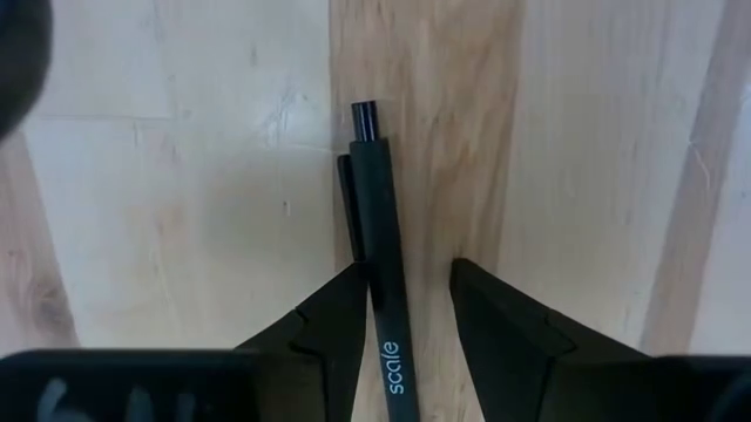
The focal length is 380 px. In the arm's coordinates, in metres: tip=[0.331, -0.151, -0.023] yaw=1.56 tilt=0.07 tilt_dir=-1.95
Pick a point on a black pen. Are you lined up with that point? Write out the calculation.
Black pen: pixel (381, 235)
Spot straight below the gripper: (413, 281)
Error right in the image: about -0.007 m
Error up in the image: about 0.022 m
Image right, in the arm's axes = (cos(yaw), sin(yaw)) = (cos(1.56), sin(1.56)) = (0.011, 1.000)
Image up, in the arm's axes = (-sin(yaw), cos(yaw)) = (-1.000, 0.011)
Move = error right * image right + error up * image up = -0.007 * (0.011, 1.000) + 0.022 * (-1.000, 0.011) = (-0.022, -0.007) m
Target = tip + move = (0.331, -0.151) + (-0.022, -0.007) = (0.309, -0.158) m
Distance to move = sqrt((-0.022)^2 + (-0.007)^2) = 0.023 m
Lined up (within 0.02 m)? 0.023 >= 0.02, so no
